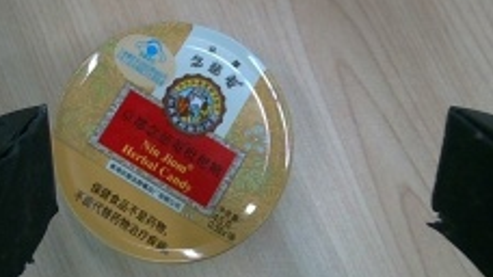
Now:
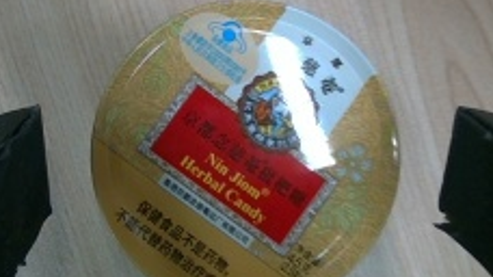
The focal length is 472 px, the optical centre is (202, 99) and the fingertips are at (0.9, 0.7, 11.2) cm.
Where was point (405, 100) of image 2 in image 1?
[305, 93]
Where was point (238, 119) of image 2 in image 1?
[164, 113]
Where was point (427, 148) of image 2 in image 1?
[326, 129]
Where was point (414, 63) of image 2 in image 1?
[310, 64]
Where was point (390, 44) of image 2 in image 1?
[289, 51]
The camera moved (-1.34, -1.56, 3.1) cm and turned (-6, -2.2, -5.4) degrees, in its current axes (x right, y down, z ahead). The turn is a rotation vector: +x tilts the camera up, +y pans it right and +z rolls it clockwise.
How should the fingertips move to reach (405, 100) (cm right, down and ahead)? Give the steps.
In image 1: (305, 93)
Lens distortion: small
With the camera's turn undone = (305, 93) rotated by (6, 2.2, 5.4) degrees = (327, 54)
Parallax in x = 327 - 405 = -78 px
Pixels from centre = 327 - 202 = 125 px
Depth = (focal length · move right - pixels from centre · move ahead) / parallax = (472 · (-1.34) - 125 · 3.1) / (-78) = (-632.48 - 387.5) / (-78) = -1019.98 / (-78) = 13.1 cm
Right of the camera = (x - centre x) · depth / focal length = (405 - 202) · 13.1 / 472 = 5.6 cm
Down from the camera = (y - centre y) · depth / focal length = (100 - 99) · 13.1 / 472 = 0.0 cm
Offset = (right, down, depth) - fingertips = (5.6, 0.0, 13.1) - (0.9, 0.7, 11.2) = (4.7, -0.7, 1.9) cm
Between the fingers? no
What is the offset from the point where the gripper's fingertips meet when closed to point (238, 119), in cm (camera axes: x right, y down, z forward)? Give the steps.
In image 1: (164, 113)
Lens distortion: small
With the camera's turn undone = (164, 113) rotated by (6, 2.2, 5.4) degrees = (183, 61)
Parallax in y = 61 - 119 = -58 px
Pixels from centre = 61 - 99 = -38 px
Depth = (focal length · move down - pixels from centre · move ahead) / parallax = (472 · (-1.56) - (-38) · 3.1) / (-58) = (-736.32 - (-117.8)) / (-58) = -618.52 / (-58) = 10.7 cm
Right of the camera = (x - centre x) · depth / focal length = (238 - 202) · 10.7 / 472 = 0.8 cm
Down from the camera = (y - centre y) · depth / focal length = (119 - 99) · 10.7 / 472 = 0.5 cm
Offset = (right, down, depth) - fingertips = (0.8, 0.5, 10.7) - (0.9, 0.7, 11.2) = (-0.1, -0.2, -0.5) cm
Between the fingers? yes
